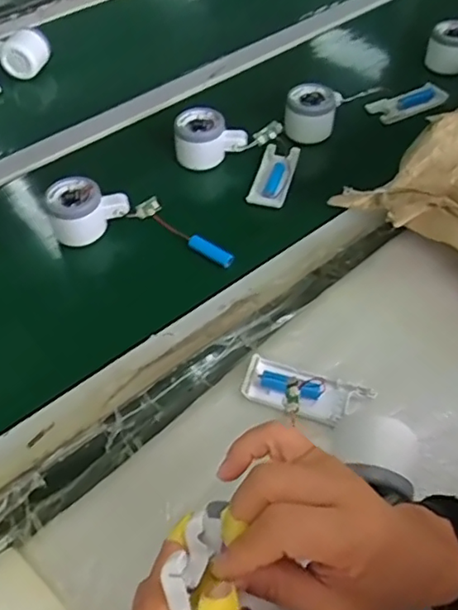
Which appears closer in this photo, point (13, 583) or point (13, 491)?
point (13, 583)

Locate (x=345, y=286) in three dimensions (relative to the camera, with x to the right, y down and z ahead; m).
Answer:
(0.108, -0.018, 0.552)

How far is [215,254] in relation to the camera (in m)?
0.59

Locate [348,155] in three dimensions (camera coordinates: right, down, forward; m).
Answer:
(0.144, -0.181, 0.707)

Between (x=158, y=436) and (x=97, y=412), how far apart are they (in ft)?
0.19

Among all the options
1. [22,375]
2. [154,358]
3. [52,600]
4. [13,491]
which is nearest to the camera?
[52,600]

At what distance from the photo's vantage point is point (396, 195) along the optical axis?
512mm

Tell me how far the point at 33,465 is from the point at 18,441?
0.086ft

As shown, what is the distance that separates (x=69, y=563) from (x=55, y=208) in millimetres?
338

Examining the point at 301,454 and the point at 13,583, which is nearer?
the point at 301,454

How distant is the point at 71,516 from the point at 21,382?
206mm

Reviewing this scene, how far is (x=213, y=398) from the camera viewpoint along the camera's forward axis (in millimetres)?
494

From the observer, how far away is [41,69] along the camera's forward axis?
0.82m

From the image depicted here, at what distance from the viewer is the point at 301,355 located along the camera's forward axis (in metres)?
0.52

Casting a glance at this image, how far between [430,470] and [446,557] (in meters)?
0.14

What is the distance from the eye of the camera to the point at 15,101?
85.1 cm

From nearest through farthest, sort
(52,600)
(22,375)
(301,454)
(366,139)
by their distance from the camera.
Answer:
(301,454) → (52,600) → (22,375) → (366,139)

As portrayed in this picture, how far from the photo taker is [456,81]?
83.7 cm

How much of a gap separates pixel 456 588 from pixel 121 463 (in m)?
0.25

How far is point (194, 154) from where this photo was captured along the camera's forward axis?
0.68 meters

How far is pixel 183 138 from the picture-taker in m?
0.67

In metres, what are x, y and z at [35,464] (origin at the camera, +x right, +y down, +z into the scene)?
(-0.155, 0.128, 0.462)

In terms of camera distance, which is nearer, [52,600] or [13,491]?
[52,600]
